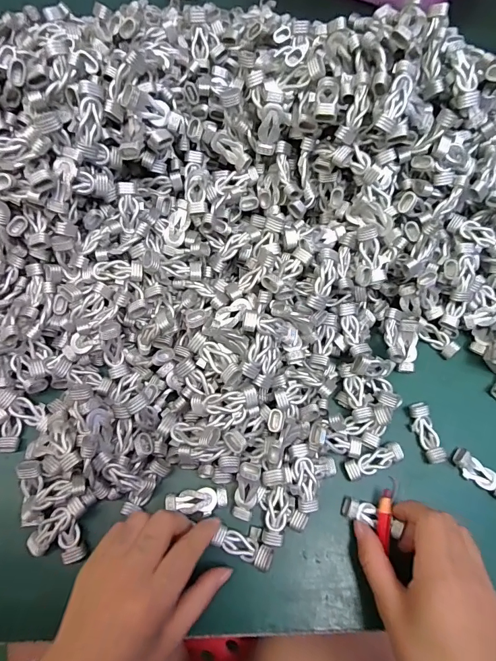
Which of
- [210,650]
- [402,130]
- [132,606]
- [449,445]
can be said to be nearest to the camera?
[132,606]

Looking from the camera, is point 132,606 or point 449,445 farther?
point 449,445

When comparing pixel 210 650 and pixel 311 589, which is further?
pixel 210 650

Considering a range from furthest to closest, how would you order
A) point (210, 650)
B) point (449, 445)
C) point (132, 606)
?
point (210, 650) → point (449, 445) → point (132, 606)

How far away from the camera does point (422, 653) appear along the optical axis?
8.63 inches

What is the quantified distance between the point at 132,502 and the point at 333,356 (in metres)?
0.189

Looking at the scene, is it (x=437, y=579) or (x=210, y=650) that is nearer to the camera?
(x=437, y=579)

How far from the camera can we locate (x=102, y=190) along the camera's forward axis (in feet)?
0.936

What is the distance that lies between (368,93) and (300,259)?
123mm

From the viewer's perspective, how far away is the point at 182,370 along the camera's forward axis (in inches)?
11.20

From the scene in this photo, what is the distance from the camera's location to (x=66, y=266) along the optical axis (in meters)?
0.301

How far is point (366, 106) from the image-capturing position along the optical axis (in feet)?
0.912

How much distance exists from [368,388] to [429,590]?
0.444 feet

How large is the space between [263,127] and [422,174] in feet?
0.427

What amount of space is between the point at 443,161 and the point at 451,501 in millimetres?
252

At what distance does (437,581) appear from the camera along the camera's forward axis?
226mm

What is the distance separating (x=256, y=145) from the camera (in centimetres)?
30.4

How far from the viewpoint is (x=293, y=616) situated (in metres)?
0.268

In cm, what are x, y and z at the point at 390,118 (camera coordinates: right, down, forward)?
(9.6, -14.4, 26.6)

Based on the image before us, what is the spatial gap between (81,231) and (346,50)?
0.235m

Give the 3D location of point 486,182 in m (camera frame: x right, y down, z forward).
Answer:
(0.179, -0.112, 0.296)

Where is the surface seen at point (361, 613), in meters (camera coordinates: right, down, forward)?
(0.077, 0.192, 0.267)

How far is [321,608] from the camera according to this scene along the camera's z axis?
0.879ft
